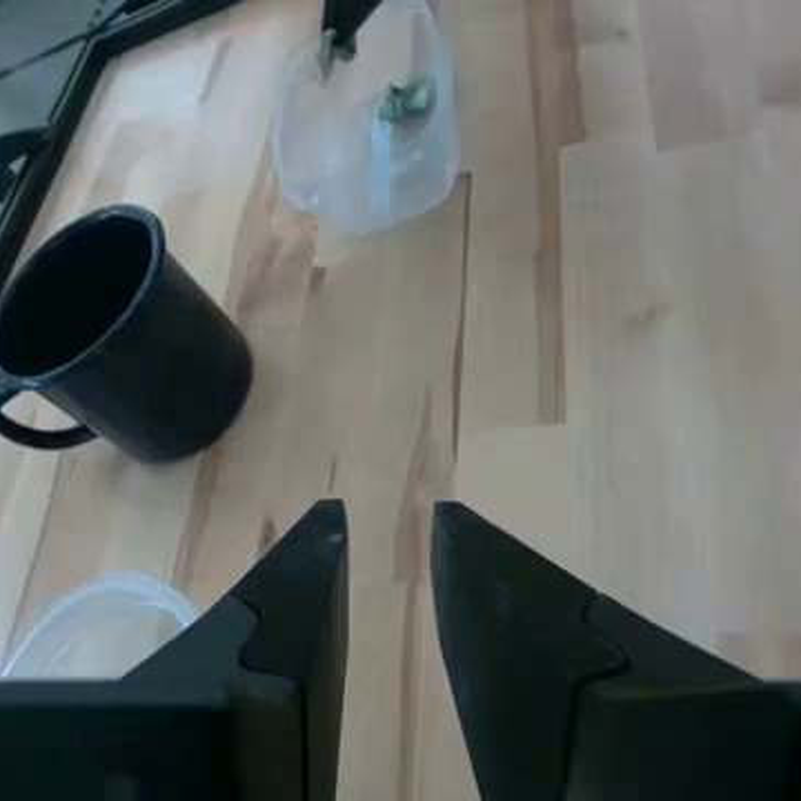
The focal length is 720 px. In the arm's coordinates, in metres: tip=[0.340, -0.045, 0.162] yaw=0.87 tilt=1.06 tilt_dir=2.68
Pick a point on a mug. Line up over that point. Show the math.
Mug: pixel (112, 334)
Where the gripper would land: (554, 756)
Gap right in the image: about -0.133 m
Gap up in the image: about 0.150 m
Image right, in the arm's axes = (cos(yaw), sin(yaw)) = (cos(0.87), sin(0.87)) = (0.645, 0.764)
Image up, in the arm's axes = (-sin(yaw), cos(yaw)) = (-0.764, 0.645)
Move = gap right * image right + gap up * image up = -0.133 * (0.645, 0.764) + 0.150 * (-0.764, 0.645) = (-0.200, -0.005) m
Target = tip + move = (0.340, -0.045) + (-0.200, -0.005) = (0.140, -0.050) m
Distance to move = sqrt((-0.200)^2 + (-0.005)^2) = 0.200 m
Already lined up (within 0.02 m)? 0.200 >= 0.02, so no
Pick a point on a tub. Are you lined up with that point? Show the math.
Tub: pixel (374, 143)
Where the gripper would land: (554, 756)
Gap right in the image: about -0.037 m
Gap up in the image: about 0.327 m
Image right, in the arm's axes = (cos(yaw), sin(yaw)) = (cos(0.87), sin(0.87)) = (0.645, 0.764)
Image up, in the arm's axes = (-sin(yaw), cos(yaw)) = (-0.764, 0.645)
Move = gap right * image right + gap up * image up = -0.037 * (0.645, 0.764) + 0.327 * (-0.764, 0.645) = (-0.274, 0.183) m
Target = tip + move = (0.340, -0.045) + (-0.274, 0.183) = (0.066, 0.138) m
Distance to move = sqrt((-0.274)^2 + 0.183^2) = 0.329 m
Lined up (within 0.02 m)? 0.329 >= 0.02, so no
